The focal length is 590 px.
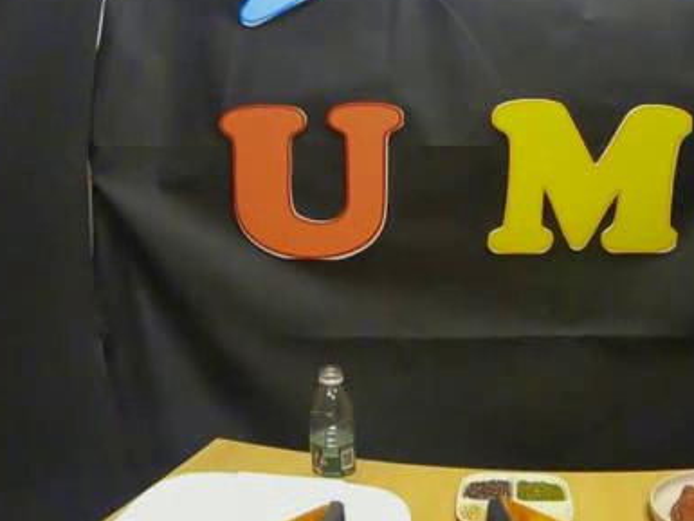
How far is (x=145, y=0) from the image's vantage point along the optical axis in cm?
95.7

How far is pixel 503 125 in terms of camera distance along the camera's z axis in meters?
0.88

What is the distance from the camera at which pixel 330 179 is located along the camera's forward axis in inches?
37.29

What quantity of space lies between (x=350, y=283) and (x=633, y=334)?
49.0 cm

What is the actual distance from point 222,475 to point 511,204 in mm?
646

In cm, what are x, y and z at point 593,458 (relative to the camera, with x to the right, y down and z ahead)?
(43.0, 40.8, 90.6)

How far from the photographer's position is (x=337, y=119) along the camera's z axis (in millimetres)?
929

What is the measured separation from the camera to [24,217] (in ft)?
2.82

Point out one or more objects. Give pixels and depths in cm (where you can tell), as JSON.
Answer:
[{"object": "divided dish", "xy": [521, 487], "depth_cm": 71.3}, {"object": "water bottle", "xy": [332, 446]}]

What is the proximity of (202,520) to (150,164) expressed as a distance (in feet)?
2.43

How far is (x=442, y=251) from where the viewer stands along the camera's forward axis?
927mm

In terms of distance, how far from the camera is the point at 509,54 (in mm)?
861

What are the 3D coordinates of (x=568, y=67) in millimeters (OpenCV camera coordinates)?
(351, -361, 840)

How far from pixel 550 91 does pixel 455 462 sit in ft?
2.44

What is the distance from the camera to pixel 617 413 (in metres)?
0.89
